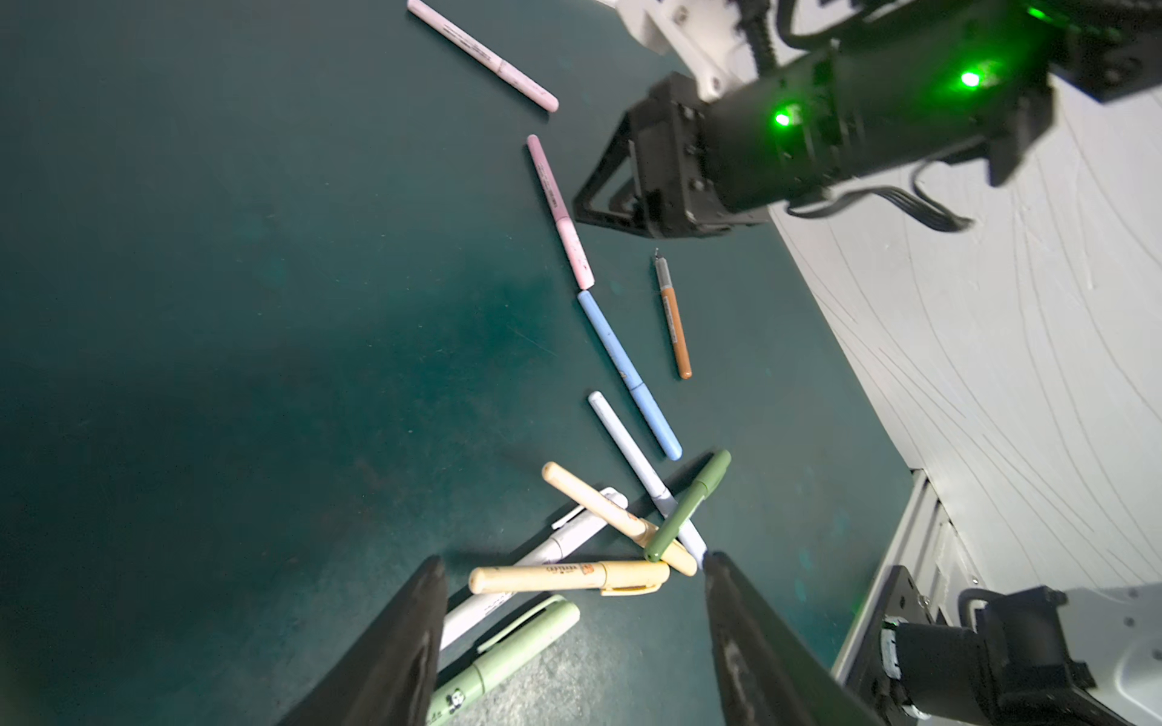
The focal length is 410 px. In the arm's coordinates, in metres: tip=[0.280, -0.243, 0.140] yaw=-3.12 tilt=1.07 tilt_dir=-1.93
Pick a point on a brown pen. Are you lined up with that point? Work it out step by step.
Brown pen: pixel (675, 327)
Spot straight below the gripper: (412, 583)
Gap right in the image ≈ 0.193 m
Gap up in the image ≈ 0.185 m
Image right, in the arm's axes = (cos(yaw), sin(yaw)) = (cos(-3.12), sin(-3.12)) = (-1.000, -0.022)
Image up, in the arm's axes = (-sin(yaw), cos(yaw)) = (0.022, -1.000)
Move = gap right × image right + gap up × image up = 0.193 × (-1.000, -0.022) + 0.185 × (0.022, -1.000) = (-0.189, -0.189) m
Goal = tip + move = (0.280, -0.243) + (-0.189, -0.189) = (0.091, -0.432) m
Distance to move = √((-0.189)² + (-0.189)²) = 0.267 m
Lined up (within 0.02 m)? 0.267 ≥ 0.02, so no
